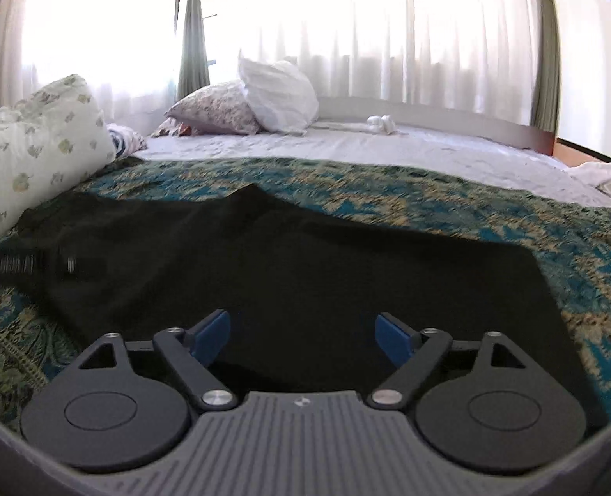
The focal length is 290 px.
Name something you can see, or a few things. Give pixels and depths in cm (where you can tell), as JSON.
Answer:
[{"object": "white pillow", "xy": [279, 97], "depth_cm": 98.9}, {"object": "mauve floral pillow", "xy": [216, 108], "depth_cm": 102.3}, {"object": "cream floral pillow", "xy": [45, 131]}]

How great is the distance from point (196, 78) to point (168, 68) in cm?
23.9

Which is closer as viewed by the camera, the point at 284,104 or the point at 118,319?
the point at 118,319

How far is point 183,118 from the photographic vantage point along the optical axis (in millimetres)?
1048

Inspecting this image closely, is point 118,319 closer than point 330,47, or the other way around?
point 118,319

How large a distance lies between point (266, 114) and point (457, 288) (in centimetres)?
99.6

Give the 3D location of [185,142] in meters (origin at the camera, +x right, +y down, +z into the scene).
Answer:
(-0.443, -0.391, 0.966)

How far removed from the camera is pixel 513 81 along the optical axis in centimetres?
115.2

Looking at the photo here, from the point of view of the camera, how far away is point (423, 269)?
0.693 ft

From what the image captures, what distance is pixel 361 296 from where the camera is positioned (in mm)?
190

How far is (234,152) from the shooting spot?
2.314ft

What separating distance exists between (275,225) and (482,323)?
19.2 cm

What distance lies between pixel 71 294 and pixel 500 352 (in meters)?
0.283

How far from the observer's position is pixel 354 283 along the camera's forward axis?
201 mm

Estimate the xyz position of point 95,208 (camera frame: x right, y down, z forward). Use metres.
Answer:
(-0.297, -0.055, 0.334)

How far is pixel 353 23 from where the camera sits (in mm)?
1253

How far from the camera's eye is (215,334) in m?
0.109

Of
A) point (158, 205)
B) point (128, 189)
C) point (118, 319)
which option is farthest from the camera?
point (128, 189)
